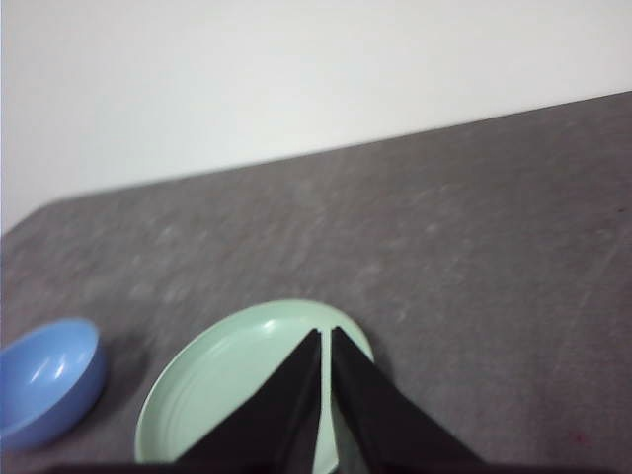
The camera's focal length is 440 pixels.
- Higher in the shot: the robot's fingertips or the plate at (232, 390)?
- the robot's fingertips
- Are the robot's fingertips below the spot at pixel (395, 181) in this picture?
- yes
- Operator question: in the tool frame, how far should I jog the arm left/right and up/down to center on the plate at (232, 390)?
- 82mm to the left, 201mm down
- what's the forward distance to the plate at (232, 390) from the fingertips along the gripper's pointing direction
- 218mm
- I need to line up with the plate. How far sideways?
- 82mm to the left
